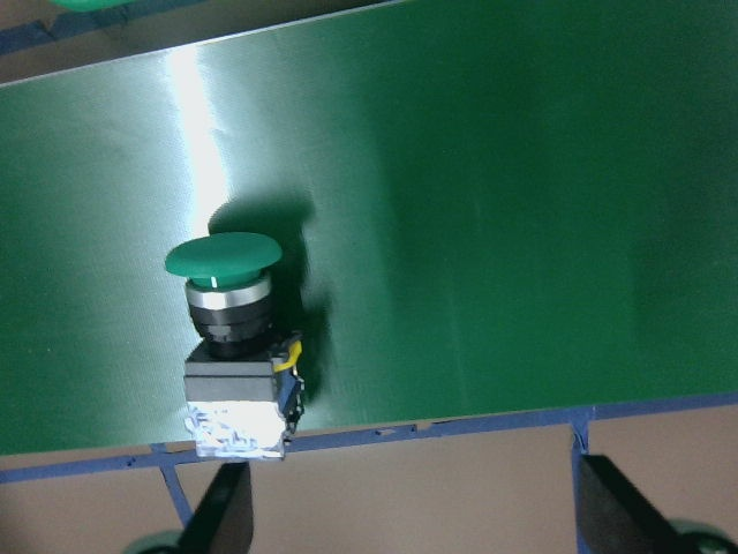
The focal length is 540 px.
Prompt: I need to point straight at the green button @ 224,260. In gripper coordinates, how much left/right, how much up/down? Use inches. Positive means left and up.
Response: 2.3, 2.4

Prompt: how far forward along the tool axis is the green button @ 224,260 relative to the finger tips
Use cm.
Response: 1.5

